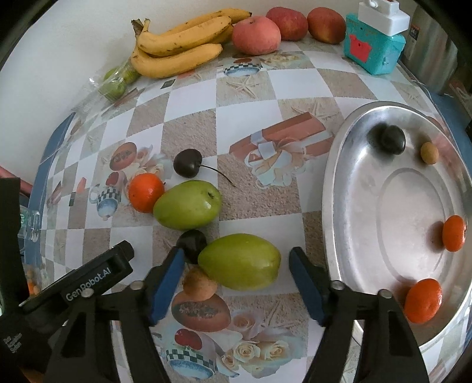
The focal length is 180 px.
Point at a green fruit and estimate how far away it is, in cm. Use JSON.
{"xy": [238, 261], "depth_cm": 10.4}
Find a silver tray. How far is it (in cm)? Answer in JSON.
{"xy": [387, 206], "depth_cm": 11.7}
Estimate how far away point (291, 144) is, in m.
0.151
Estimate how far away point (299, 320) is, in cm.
11.1
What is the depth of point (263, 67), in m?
0.188
